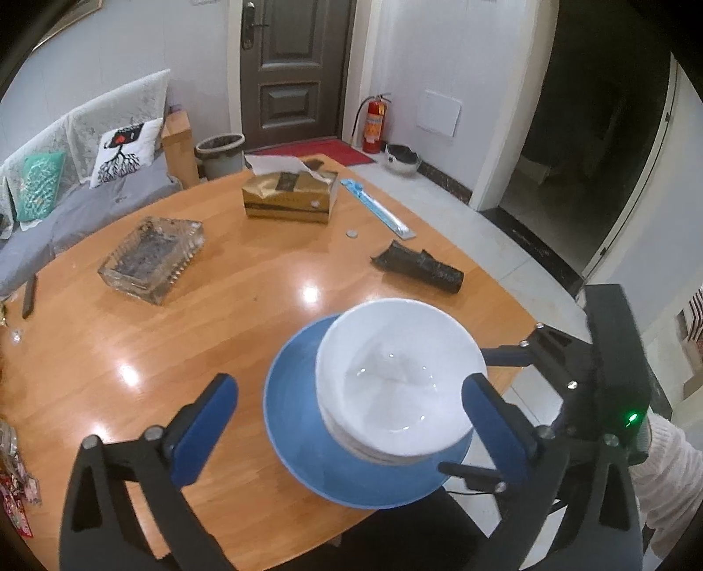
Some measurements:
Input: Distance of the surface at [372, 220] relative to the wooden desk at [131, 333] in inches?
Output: 17.4 inches
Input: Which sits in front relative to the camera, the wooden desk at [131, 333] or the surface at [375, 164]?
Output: the wooden desk at [131, 333]
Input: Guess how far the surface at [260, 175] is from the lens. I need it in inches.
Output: 16.6 inches
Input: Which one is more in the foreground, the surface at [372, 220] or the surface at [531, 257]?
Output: the surface at [372, 220]
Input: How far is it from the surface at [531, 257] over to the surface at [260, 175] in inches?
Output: 57.8 inches
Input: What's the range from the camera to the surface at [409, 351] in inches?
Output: 8.4 inches
